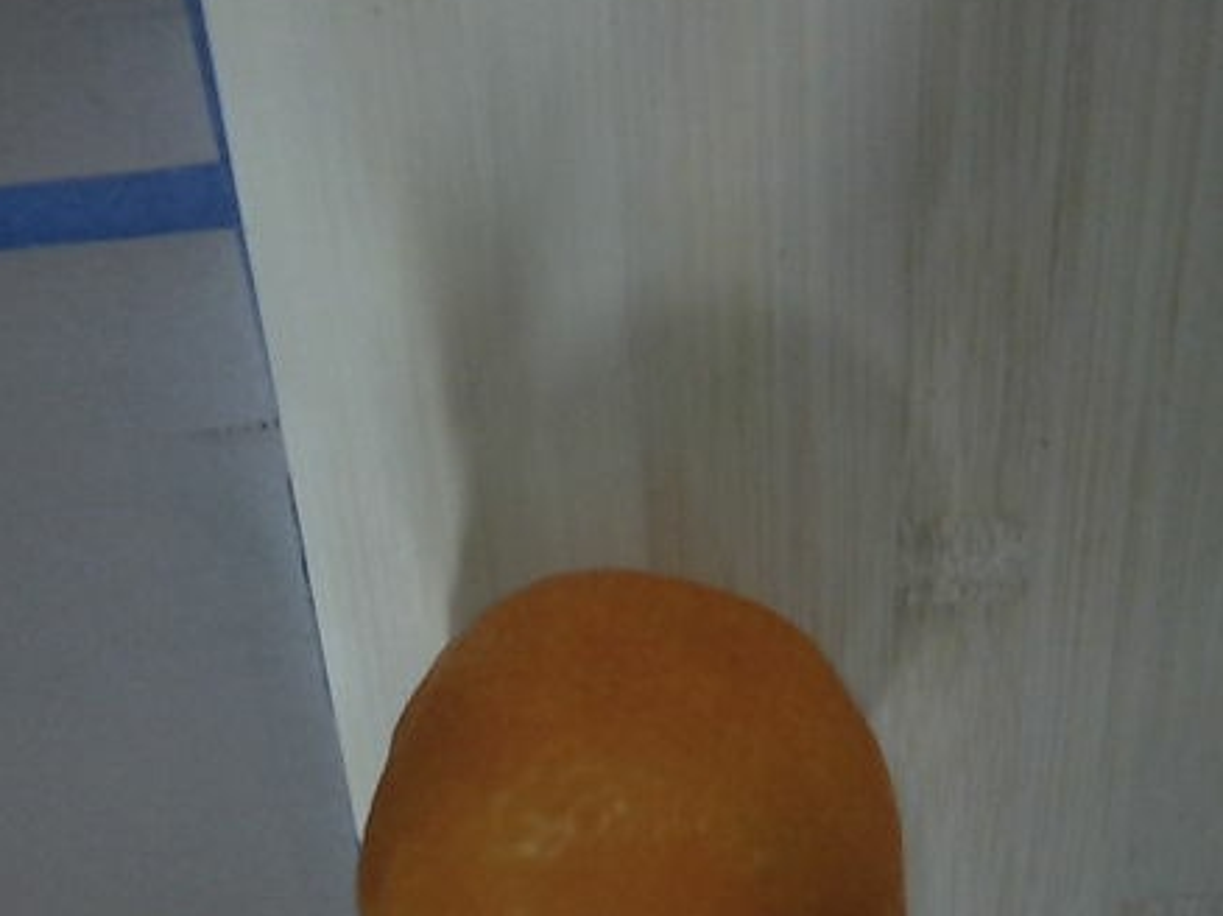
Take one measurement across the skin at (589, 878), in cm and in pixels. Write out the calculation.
Real span ~ 6.7 cm
Opposite edges: (361, 878), (903, 878)
Apparent span = 903 - 361 = 542 px
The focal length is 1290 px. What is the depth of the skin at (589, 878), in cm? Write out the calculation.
Depth = focal length * real span / apparent span = 1290 * 6.7 / 542 = 15.9 cm
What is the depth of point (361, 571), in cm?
20.8
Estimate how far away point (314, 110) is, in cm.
17.8
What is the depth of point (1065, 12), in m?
0.16
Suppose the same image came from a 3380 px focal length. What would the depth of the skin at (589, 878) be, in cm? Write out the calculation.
Depth = focal length * real span / apparent span = 3380 * 6.7 / 542 = 41.8 cm
